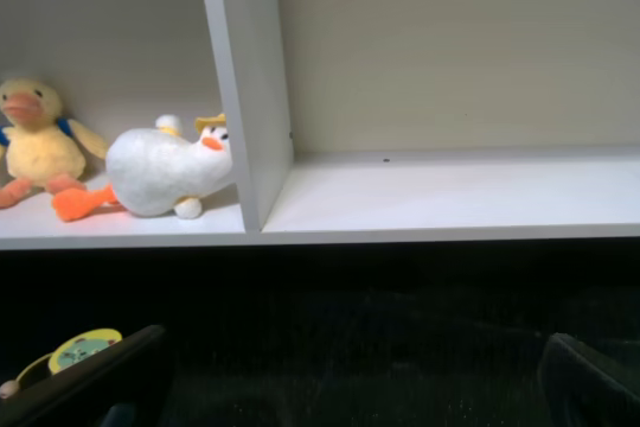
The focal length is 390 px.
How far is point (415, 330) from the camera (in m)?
0.343
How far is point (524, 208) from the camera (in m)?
0.339
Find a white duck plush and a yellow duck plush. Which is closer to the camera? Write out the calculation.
White duck plush: at (165, 171), depth ≈ 33.1 cm
Yellow duck plush: at (36, 141), depth ≈ 38.1 cm
Depths: 33.1 < 38.1
Answer: white duck plush
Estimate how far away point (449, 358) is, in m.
0.314
